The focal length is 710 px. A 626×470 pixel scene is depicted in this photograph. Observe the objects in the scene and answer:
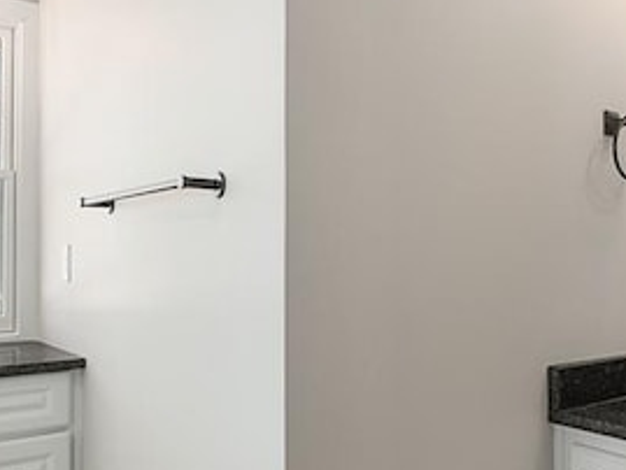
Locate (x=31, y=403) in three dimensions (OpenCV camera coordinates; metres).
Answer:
(-0.91, 0.54, 2.26)

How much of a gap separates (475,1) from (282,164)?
686 millimetres

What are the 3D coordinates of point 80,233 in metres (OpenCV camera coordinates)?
(-0.78, 0.00, 2.36)

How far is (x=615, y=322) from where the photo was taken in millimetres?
2012

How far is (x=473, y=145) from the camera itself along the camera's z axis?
5.43 ft

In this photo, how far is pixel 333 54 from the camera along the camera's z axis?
140cm

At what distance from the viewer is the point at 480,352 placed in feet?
5.45

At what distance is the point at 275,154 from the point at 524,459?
3.29 ft

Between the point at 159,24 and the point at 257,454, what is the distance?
109 cm

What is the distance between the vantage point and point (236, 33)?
148cm

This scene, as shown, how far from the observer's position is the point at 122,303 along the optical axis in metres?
2.04

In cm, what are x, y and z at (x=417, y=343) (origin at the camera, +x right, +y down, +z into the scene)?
(22, 23, 154)

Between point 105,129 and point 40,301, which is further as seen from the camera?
point 40,301

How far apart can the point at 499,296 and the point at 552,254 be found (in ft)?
0.78

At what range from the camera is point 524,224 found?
1.77 metres

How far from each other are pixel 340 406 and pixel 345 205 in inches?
15.5

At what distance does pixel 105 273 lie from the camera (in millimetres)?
2155

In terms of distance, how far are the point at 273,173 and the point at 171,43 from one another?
1.96 feet

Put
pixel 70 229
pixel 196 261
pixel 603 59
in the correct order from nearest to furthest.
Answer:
pixel 196 261
pixel 603 59
pixel 70 229

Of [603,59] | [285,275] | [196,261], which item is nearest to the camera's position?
[285,275]

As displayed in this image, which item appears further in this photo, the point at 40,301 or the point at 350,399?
the point at 40,301

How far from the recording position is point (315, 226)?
1366mm

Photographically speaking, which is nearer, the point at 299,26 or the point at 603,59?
the point at 299,26
